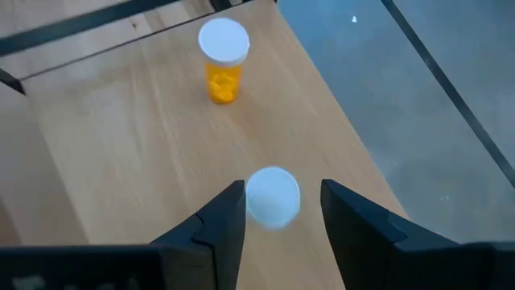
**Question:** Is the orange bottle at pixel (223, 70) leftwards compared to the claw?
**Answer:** yep

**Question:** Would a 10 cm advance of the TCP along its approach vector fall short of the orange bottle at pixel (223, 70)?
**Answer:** nope

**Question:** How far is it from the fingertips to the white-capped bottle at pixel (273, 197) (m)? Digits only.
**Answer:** 0.01

